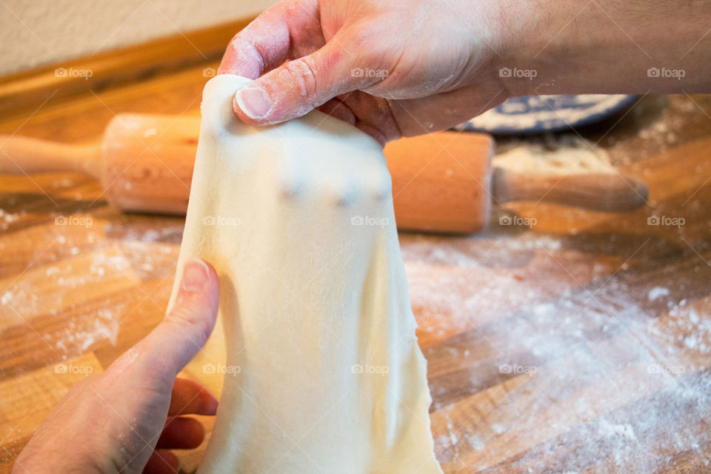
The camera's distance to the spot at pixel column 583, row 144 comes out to 86.9cm.
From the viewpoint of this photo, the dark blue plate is 85.9cm away.
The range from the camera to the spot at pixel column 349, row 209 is 56.4cm.
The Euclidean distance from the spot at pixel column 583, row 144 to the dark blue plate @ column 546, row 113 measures 5.1cm.
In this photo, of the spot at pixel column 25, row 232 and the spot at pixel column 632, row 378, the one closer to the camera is the spot at pixel column 632, row 378.
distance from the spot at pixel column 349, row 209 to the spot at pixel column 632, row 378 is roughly 26.9cm
